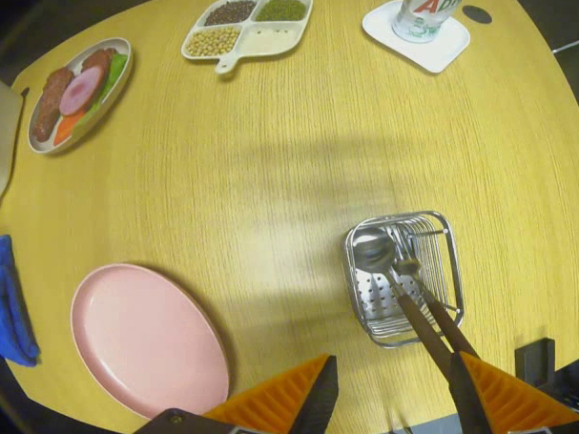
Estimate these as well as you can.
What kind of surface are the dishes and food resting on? A light wooden tabletop
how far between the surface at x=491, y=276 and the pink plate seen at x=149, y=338 39.1 centimetres
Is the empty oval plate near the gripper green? No, it's pink.
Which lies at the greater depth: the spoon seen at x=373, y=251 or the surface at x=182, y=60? The surface at x=182, y=60
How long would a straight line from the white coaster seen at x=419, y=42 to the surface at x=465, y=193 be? 24.7 centimetres
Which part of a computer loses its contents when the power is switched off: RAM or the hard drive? RAM
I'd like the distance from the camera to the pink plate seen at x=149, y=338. 29.2 centimetres
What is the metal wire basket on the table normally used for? It is normally used for holding or draining cutlery and other kitchen items.
